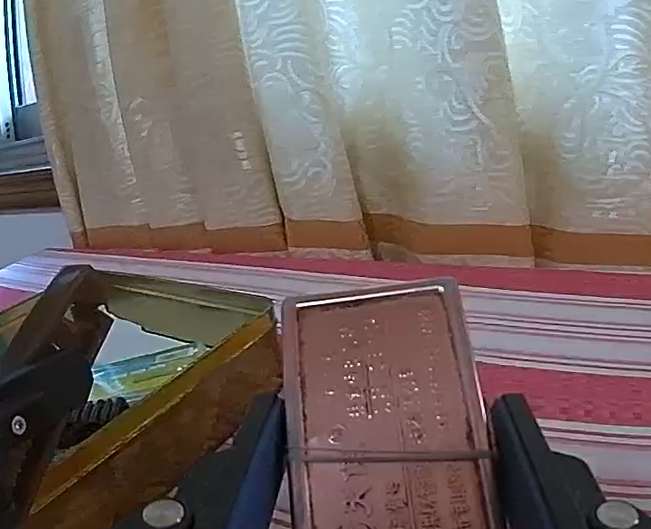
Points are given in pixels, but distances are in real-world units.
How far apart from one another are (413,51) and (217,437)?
0.343m

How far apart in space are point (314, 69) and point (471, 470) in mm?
436

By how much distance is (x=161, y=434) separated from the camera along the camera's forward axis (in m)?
0.245

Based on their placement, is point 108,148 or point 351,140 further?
point 108,148

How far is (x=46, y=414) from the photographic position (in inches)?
5.63

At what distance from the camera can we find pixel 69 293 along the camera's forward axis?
6.65 inches

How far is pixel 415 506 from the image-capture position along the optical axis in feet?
0.322

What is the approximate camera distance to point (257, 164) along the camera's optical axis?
551 millimetres

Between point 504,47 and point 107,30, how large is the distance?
1.365 ft

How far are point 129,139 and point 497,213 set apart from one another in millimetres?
403

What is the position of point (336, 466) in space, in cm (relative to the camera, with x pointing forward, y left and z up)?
(10.5, -0.2, -4.0)

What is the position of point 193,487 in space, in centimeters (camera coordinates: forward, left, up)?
(8.6, 2.3, -3.7)

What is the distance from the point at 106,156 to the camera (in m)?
0.614

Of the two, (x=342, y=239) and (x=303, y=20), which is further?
(x=342, y=239)

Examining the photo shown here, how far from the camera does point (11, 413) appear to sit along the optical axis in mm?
130

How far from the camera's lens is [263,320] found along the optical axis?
314 millimetres

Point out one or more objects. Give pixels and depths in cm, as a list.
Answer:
- cream curtain [470,4]: 40.0 cm

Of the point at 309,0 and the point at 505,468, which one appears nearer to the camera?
the point at 505,468
